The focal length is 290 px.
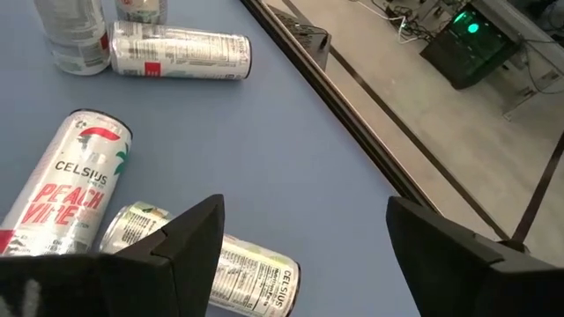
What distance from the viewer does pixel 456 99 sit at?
2.389 metres

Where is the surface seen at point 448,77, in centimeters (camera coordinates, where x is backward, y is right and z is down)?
(-247.7, 142.0, -70.8)

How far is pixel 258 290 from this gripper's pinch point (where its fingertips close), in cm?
14.7

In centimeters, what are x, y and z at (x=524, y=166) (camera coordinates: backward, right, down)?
(-226.0, 191.5, 6.6)

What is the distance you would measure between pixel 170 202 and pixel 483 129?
2680 mm

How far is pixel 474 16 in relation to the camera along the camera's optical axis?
2.159m

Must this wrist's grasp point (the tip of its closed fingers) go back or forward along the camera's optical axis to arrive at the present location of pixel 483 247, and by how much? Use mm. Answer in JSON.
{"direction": "back", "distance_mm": 43}

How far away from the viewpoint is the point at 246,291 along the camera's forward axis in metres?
0.222

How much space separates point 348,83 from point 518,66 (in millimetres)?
1916

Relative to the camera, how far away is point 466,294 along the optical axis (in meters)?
0.067

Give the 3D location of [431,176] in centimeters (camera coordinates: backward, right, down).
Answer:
(-181.0, 92.8, 11.4)

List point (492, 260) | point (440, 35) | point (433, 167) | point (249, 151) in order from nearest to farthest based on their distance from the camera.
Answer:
point (492, 260), point (249, 151), point (433, 167), point (440, 35)

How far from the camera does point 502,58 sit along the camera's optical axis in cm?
219.3

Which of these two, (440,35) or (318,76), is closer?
(318,76)

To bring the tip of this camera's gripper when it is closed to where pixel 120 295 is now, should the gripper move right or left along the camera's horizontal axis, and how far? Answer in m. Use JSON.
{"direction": "left", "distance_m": 0.037}

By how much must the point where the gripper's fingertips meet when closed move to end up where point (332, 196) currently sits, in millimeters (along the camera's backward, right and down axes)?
(-249, 48, 29)

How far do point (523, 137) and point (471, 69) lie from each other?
0.801m

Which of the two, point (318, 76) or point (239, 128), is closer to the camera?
point (239, 128)

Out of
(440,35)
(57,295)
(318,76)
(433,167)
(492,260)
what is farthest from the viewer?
(440,35)

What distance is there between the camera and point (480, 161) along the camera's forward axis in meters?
2.075

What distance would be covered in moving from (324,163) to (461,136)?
7.148 ft

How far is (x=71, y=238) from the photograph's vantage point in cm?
20.1

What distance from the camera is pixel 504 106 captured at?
2645 millimetres

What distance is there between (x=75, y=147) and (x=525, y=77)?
3.543 m

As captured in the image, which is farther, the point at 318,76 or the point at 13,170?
the point at 318,76

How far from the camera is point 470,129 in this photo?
2.238m

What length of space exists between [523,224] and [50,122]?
249.8cm
